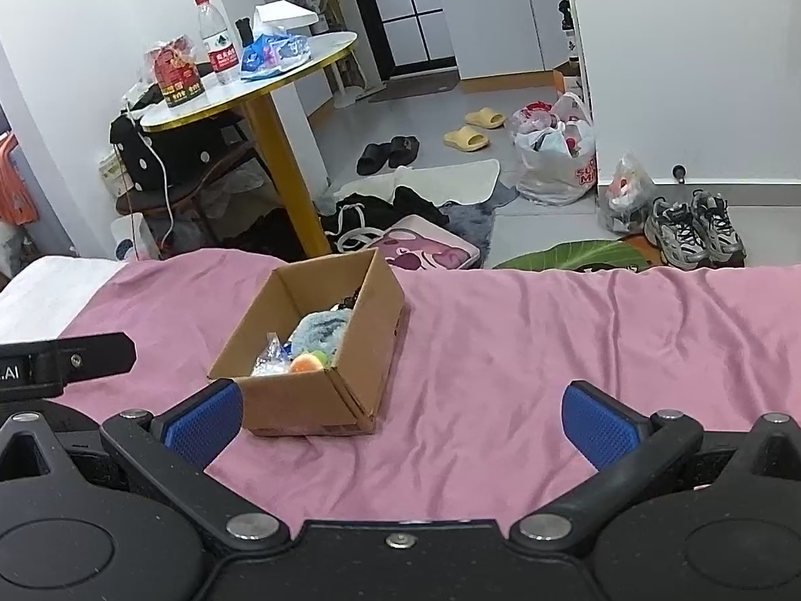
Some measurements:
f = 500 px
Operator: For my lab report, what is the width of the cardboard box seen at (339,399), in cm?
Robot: 18.4 centimetres
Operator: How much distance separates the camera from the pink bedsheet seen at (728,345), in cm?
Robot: 40.0 centimetres
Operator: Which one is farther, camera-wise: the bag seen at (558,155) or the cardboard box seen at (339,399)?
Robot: the bag
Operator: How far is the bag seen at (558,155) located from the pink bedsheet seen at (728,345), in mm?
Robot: 1060 millimetres
